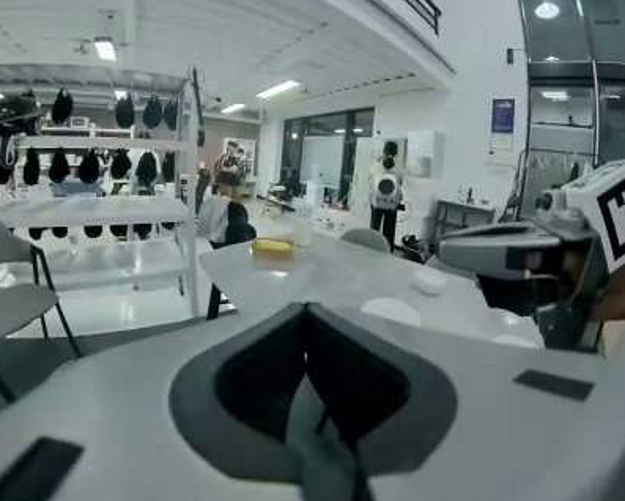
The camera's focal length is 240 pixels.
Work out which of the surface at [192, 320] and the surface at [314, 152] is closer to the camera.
surface at [192, 320]

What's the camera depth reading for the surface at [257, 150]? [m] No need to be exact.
5.4

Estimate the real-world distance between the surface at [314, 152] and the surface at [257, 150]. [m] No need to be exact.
1.4

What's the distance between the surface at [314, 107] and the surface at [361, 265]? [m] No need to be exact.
5.1

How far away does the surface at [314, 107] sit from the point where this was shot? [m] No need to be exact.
4.8

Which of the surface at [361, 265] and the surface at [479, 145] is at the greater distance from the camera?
surface at [479, 145]

